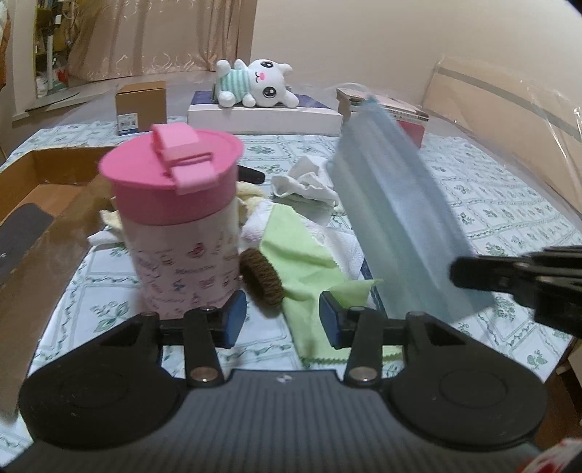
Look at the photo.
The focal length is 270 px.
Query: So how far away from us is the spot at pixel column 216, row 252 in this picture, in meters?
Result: 0.166m
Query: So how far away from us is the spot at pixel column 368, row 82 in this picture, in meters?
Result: 1.419m
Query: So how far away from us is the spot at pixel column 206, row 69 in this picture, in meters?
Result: 1.734m
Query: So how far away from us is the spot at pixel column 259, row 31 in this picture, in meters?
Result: 1.108m
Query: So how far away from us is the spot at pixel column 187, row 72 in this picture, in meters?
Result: 1.662m
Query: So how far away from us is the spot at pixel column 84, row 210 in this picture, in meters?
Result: 0.220m
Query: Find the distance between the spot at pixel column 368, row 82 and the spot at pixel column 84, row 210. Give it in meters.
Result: 1.647m
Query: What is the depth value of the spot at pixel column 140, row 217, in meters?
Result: 0.132m
